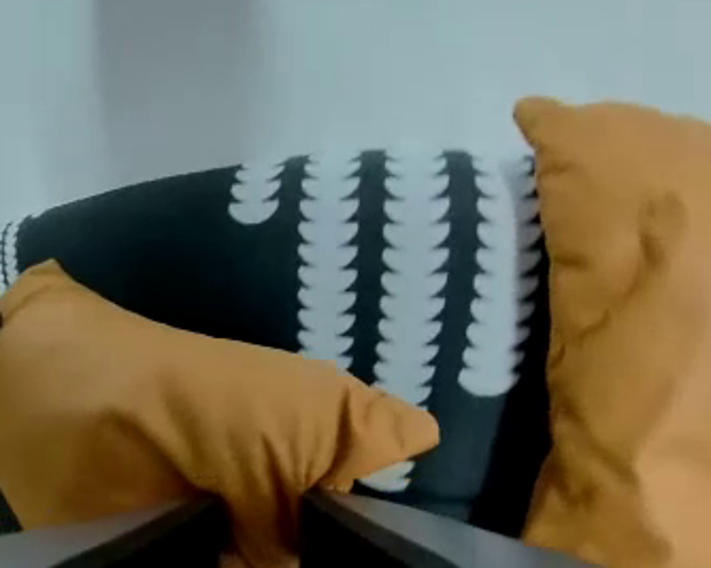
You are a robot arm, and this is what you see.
> If you measured from the camera, would the surface at (58, 186) or the surface at (126, 88) be closer? Tell me briefly.
It looks like the surface at (126, 88) is nearer.
> From the surface at (256, 77), how far is the surface at (58, 186)? Tell me briefly.
~35.0 cm
> At what distance from the camera does the surface at (71, 103) appear? Tell me briefly.
Its depth is about 30.0 cm.
> How far back from the lens is the surface at (50, 190)? Tell me briefly.
Looks like 35.4 cm.
